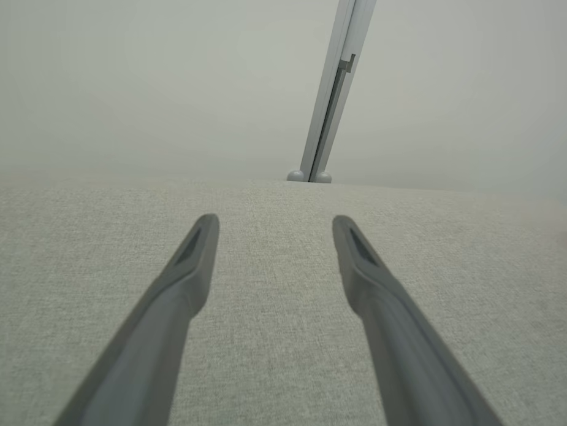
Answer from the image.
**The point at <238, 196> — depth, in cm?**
Depth: 34.3 centimetres.

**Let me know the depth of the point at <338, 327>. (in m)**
About 0.209 metres from the camera.

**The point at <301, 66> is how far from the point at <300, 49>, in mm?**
Looks like 31 millimetres.

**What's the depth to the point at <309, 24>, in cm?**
Roughly 54.3 centimetres.

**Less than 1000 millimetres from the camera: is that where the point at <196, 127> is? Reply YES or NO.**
YES

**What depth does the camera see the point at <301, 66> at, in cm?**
It's 58.4 centimetres away.

